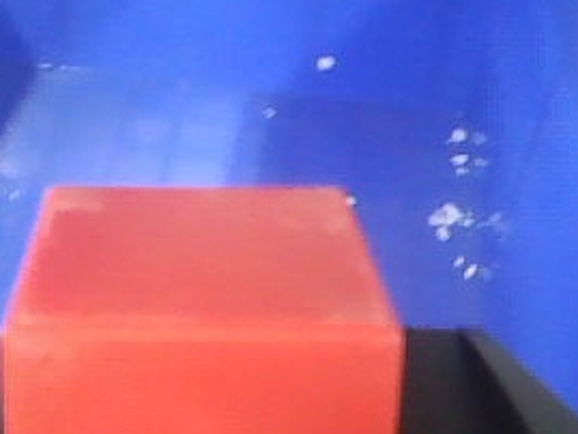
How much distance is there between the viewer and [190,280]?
92 millimetres

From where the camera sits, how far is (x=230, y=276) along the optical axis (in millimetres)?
94

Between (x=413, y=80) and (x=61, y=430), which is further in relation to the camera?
(x=413, y=80)

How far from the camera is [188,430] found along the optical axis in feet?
0.290

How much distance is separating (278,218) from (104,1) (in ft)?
1.534

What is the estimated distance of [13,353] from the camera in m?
0.083

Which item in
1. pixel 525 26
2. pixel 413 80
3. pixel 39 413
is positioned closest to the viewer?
pixel 39 413

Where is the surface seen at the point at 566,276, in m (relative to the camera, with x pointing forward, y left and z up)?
(0.382, -0.095, -0.020)

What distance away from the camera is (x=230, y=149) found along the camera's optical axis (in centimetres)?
54.7

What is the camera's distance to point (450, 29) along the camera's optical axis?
550 millimetres

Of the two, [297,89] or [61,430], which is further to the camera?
[297,89]

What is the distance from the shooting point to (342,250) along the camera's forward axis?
0.331 feet

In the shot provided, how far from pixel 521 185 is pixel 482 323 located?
0.209 feet

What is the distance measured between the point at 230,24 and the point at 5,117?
0.423 ft

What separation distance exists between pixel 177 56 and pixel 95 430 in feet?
1.636

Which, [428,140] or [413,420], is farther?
[428,140]

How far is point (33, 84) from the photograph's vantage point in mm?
568

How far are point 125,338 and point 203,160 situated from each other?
45.9 centimetres

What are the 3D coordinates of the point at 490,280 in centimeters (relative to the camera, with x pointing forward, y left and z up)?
(50.0, -9.1, -2.8)

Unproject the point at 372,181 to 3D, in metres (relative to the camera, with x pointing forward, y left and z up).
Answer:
(0.541, -0.042, 0.018)

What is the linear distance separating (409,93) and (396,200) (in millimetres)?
76

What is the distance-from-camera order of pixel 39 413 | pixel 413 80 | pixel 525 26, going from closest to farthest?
pixel 39 413, pixel 525 26, pixel 413 80

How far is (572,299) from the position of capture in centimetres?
36.9
